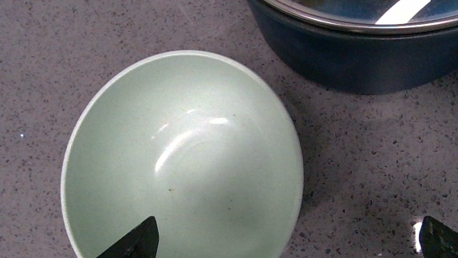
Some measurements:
lateral correction for the green bowl at (183,182):
2.2 in to the left
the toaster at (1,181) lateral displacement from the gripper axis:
No toaster in view
